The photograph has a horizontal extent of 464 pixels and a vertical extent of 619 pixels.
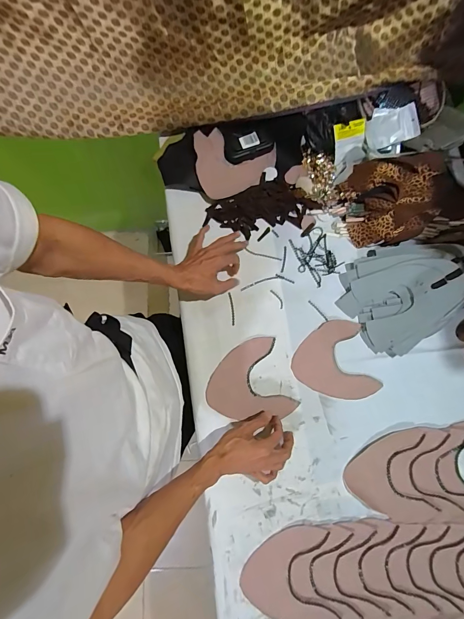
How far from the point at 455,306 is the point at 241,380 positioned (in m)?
0.43

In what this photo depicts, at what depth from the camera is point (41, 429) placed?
225 millimetres

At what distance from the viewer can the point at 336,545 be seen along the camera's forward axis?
1.889ft

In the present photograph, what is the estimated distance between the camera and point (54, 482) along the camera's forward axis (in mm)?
228

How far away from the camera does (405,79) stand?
2.162 ft

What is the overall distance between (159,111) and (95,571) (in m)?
0.82

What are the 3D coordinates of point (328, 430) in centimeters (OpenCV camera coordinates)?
(19.2, 24.1, 62.1)

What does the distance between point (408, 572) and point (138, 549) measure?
1.683 ft

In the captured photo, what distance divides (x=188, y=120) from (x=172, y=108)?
60 millimetres

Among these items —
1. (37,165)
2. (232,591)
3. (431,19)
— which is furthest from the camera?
(37,165)

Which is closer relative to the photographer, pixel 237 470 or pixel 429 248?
pixel 237 470

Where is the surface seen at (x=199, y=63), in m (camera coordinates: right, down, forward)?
(-0.071, -0.536, 0.679)

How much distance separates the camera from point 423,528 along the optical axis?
1.904ft

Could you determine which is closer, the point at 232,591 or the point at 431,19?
the point at 232,591

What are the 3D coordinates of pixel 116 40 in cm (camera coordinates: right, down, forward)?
(-23.1, -53.6, 62.2)

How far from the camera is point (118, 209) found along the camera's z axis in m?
1.40

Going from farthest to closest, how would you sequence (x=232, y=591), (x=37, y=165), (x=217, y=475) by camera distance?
1. (x=37, y=165)
2. (x=232, y=591)
3. (x=217, y=475)

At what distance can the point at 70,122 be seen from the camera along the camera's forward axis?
2.328 feet

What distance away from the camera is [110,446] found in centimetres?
33.2

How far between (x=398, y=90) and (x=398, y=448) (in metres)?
0.76

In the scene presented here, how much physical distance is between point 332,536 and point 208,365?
0.39 metres

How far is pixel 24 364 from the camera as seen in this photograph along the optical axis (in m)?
0.23
